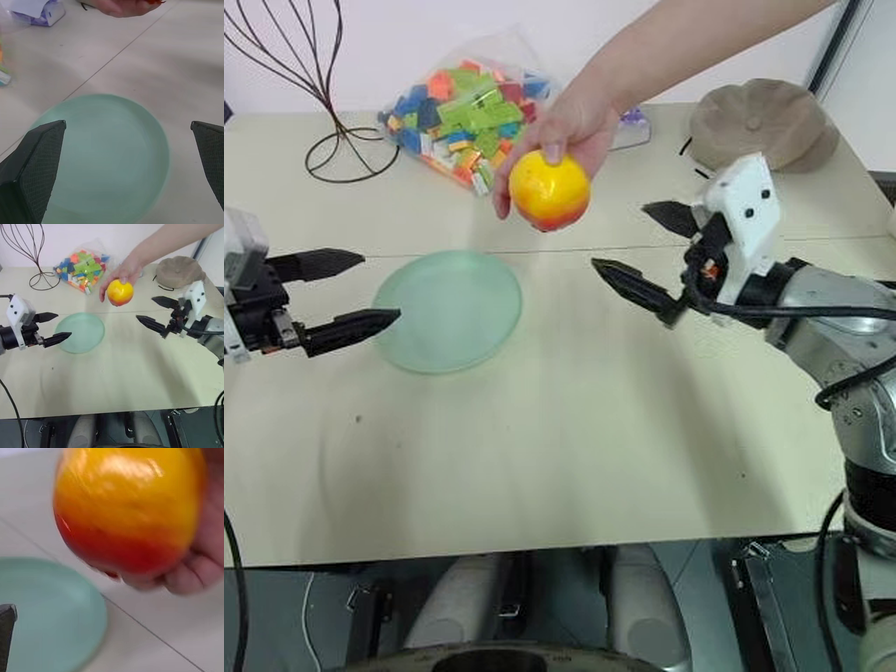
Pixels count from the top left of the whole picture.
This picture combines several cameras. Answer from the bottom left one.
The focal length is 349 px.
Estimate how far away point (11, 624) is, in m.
0.100
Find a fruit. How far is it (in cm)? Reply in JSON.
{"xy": [127, 493], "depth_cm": 12.6}
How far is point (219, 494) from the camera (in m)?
0.170
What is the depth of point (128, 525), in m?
0.131
